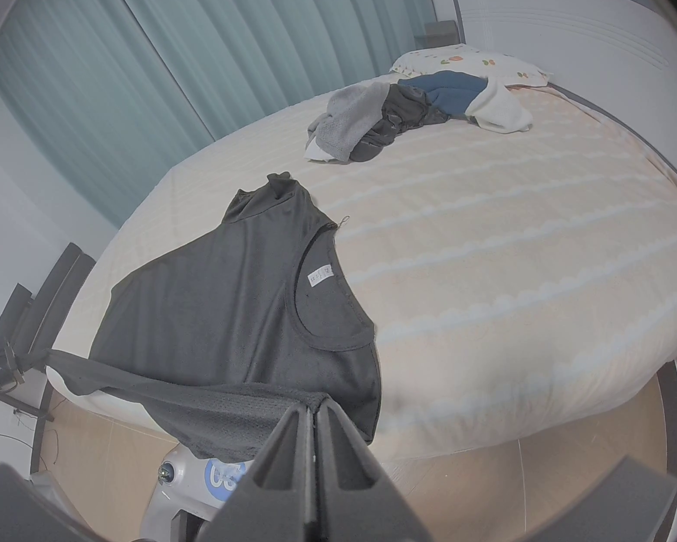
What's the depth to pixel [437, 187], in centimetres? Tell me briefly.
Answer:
Pixel [437, 187] sits about 31.7 cm away.
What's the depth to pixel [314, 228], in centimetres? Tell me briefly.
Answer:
Pixel [314, 228] sits about 31.8 cm away.
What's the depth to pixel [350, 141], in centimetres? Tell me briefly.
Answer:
Pixel [350, 141] sits about 39.5 cm away.
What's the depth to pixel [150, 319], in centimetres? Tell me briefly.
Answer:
Pixel [150, 319] sits about 31.1 cm away.
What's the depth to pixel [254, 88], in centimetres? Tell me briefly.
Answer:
Pixel [254, 88] sits about 119.9 cm away.
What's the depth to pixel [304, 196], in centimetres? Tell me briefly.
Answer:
Pixel [304, 196] sits about 36.4 cm away.
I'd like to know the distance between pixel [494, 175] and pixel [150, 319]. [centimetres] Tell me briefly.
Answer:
roughly 61.7 cm
